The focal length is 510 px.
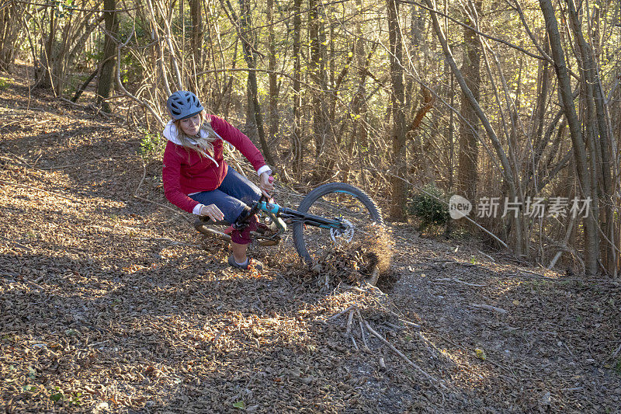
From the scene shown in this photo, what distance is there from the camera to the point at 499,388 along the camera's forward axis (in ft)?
10.4

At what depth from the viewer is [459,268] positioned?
17.0 feet

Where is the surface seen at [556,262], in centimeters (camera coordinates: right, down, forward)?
(363, 83, 748)

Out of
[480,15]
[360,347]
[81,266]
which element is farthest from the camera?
[480,15]

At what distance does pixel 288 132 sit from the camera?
9898 millimetres

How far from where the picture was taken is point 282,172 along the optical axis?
8914mm

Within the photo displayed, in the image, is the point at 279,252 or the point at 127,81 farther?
the point at 127,81

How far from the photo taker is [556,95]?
778 cm

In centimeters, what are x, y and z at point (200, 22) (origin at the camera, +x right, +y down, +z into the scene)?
(-162, -272, 748)

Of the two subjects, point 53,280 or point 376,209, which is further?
point 376,209

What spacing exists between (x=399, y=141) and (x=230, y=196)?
5855mm

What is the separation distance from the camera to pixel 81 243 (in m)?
4.36

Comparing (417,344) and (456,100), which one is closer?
(417,344)

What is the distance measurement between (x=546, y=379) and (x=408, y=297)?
1.23 m

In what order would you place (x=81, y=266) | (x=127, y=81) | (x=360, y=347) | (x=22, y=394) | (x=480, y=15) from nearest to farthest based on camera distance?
(x=22, y=394), (x=360, y=347), (x=81, y=266), (x=480, y=15), (x=127, y=81)

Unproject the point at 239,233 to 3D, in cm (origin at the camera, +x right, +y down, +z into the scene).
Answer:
(-59, 22, 418)

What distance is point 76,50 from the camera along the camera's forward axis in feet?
33.0

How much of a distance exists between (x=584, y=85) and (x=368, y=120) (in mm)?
4732

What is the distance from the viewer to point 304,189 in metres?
8.19

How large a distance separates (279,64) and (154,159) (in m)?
4.81

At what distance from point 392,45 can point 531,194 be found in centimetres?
343

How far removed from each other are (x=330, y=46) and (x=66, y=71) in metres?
5.07

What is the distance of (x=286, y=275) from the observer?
4.21 metres
